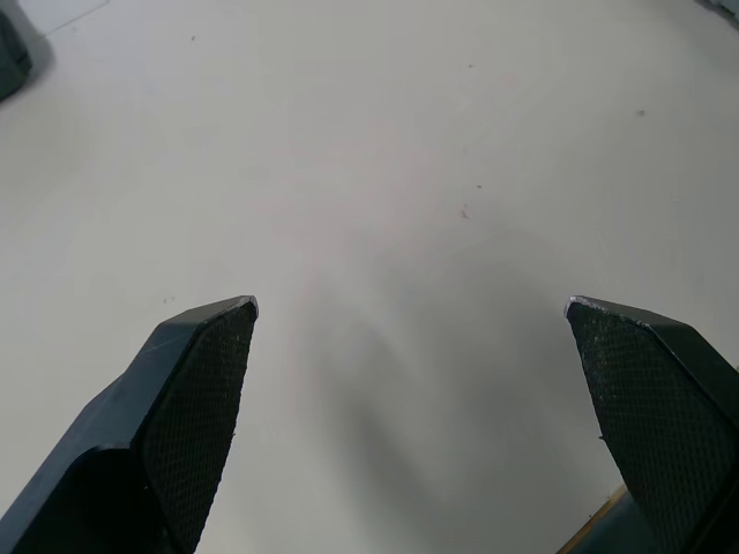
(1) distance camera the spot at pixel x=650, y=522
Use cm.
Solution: From where the picture was taken, the spot at pixel x=650, y=522 is about 7.0 cm away.
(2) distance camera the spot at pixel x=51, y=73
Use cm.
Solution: From where the picture was taken, the spot at pixel x=51, y=73 is about 27.3 cm away.
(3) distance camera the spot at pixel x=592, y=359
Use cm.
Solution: From where the picture was taken, the spot at pixel x=592, y=359 is about 9.1 cm away.
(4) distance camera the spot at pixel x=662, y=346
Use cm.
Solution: From where the picture was taken, the spot at pixel x=662, y=346 is about 7.0 cm away.
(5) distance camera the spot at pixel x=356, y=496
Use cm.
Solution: From where the picture was taken, the spot at pixel x=356, y=496 is about 14.0 cm away.
